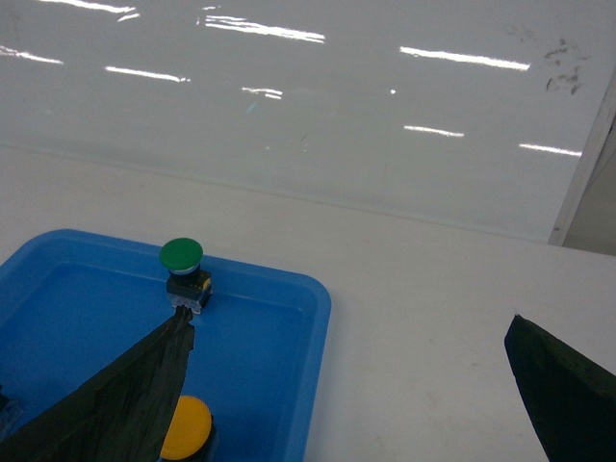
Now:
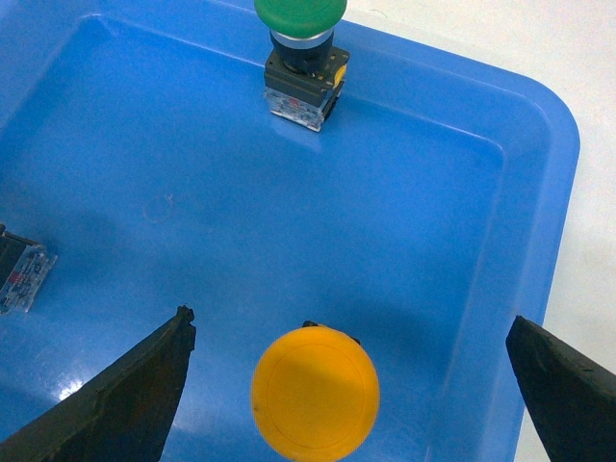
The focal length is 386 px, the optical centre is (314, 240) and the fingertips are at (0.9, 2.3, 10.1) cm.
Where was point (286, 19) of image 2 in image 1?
[173, 263]
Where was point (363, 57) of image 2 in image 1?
[221, 272]
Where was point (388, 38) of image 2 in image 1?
[233, 263]
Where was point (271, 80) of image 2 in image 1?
[170, 289]
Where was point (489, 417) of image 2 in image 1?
[287, 452]
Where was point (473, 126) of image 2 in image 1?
[283, 301]
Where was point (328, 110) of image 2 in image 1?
[204, 301]
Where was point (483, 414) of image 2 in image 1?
[284, 452]
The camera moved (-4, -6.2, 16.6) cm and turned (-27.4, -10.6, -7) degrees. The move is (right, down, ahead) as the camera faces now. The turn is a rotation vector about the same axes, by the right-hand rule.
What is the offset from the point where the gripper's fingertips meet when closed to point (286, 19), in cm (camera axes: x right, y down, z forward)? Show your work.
Same point in image 1: (173, 263)
Lens distortion: small, but the parallax is too slight for a reliable depth
Depth ≈ 15.2 cm
Right of the camera = (x - centre x) · depth / focal length = (286 - 314) · 15.2 / 386 = -1.1 cm
Down from the camera = (y - centre y) · depth / focal length = (19 - 240) · 15.2 / 386 = -8.7 cm
Offset = (right, down, depth) - fingertips = (-1.1, -8.7, 15.2) - (0.9, 2.3, 10.1) = (-2.0, -11.0, 5.1) cm
Between the fingers? no
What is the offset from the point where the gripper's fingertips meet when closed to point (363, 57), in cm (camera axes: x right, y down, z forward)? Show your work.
Same point in image 1: (221, 272)
Lens distortion: small
Without the rotation = (221, 272) rotated by (27.4, 10.6, 7) degrees = (299, 72)
Parallax in x = 299 - 363 = -64 px
Pixels from centre = 299 - 314 = -15 px
Depth = (focal length · move right - pixels from centre · move ahead) / parallax = (386 · (-4) - (-15) · 16.6) / (-64) = (-1544 - (-249)) / (-64) = -1295 / (-64) = 20.2 cm
Right of the camera = (x - centre x) · depth / focal length = (363 - 314) · 20.2 / 386 = 2.6 cm
Down from the camera = (y - centre y) · depth / focal length = (57 - 240) · 20.2 / 386 = -9.6 cm
Offset = (right, down, depth) - fingertips = (2.6, -9.6, 20.2) - (0.9, 2.3, 10.1) = (1.7, -11.9, 10.1) cm
Between the fingers? no
